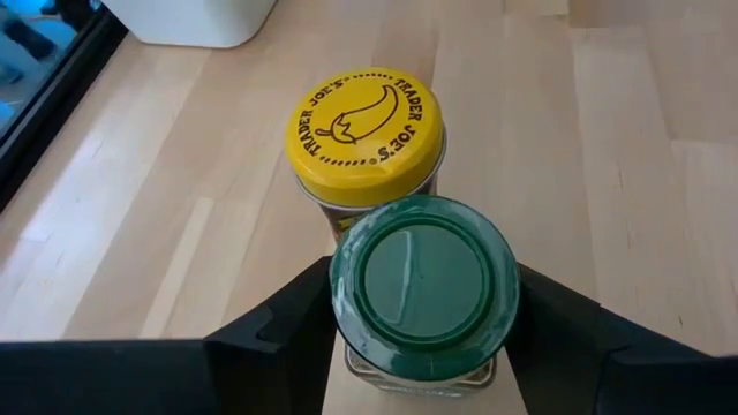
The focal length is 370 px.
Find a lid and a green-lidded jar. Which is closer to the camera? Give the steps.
Lid: at (364, 127), depth: about 10.7 cm
Green-lidded jar: at (427, 281), depth: about 8.4 cm
Compare the depths: 8.4 < 10.7
Answer: green-lidded jar
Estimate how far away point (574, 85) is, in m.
0.240
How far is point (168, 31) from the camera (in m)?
0.309
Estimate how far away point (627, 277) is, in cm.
18.0
